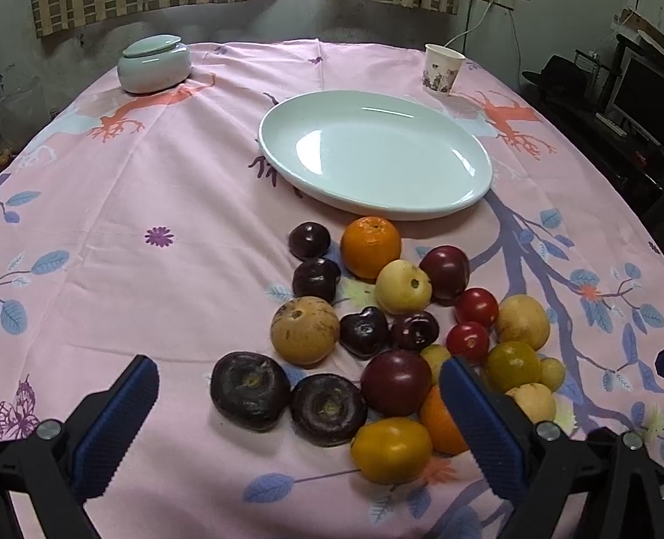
Estimate the real-world distance between the plate near (468,148) and point (176,128). Roughly is fine. Say it as you would aloud.
Answer:
Three hundred seventy-one millimetres.
Tell me the distance from the viewpoint to point (226,420). Roughly is fine. Say it as you would aloud.
Answer:
One hundred eighty-four millimetres.
Which lies at the greater depth: point (562,135) or point (350,455)?
Answer:
Point (562,135).
